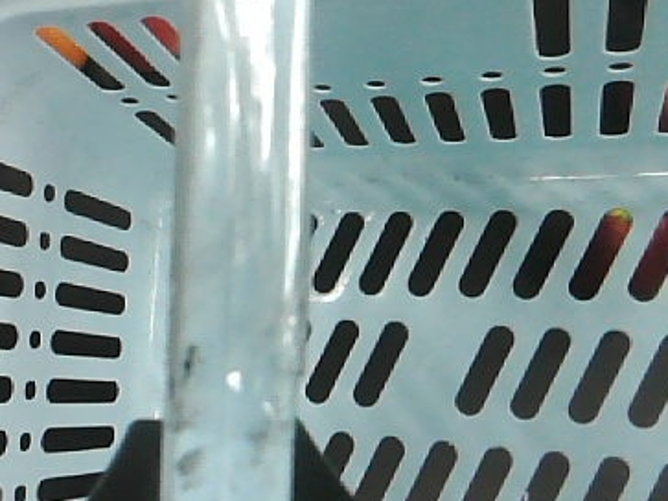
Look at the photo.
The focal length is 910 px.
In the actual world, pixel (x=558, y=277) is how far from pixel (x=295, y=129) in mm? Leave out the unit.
248
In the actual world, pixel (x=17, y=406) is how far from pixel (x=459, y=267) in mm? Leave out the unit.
160
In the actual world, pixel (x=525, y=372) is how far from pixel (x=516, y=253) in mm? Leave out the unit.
42
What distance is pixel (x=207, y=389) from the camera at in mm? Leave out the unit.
84
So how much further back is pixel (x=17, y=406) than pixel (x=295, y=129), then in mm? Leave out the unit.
189
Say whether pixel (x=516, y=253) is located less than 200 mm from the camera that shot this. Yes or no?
no
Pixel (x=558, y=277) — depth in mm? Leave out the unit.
328
